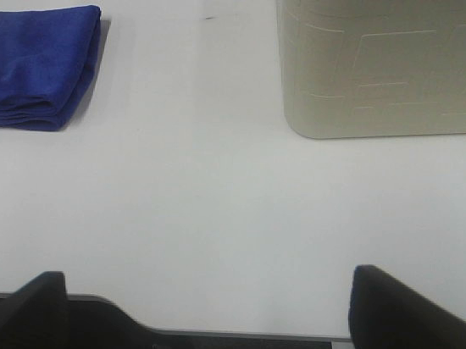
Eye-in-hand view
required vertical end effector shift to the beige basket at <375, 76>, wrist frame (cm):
3.9 up
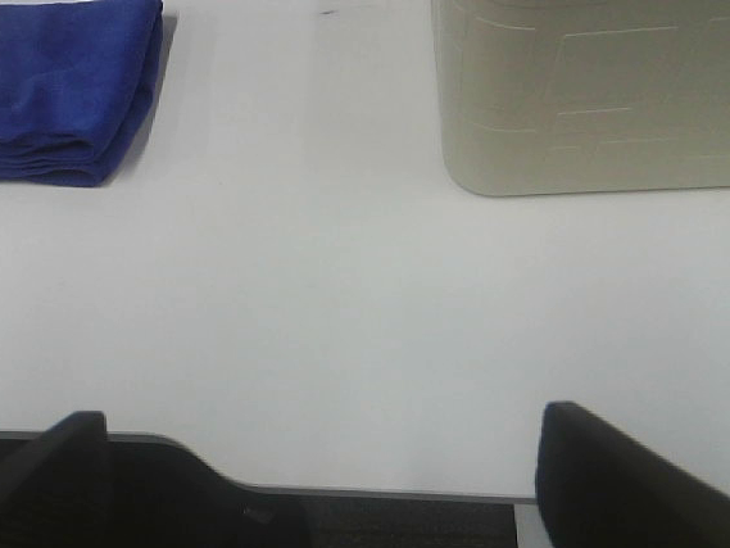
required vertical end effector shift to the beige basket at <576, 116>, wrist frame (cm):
3.8 up
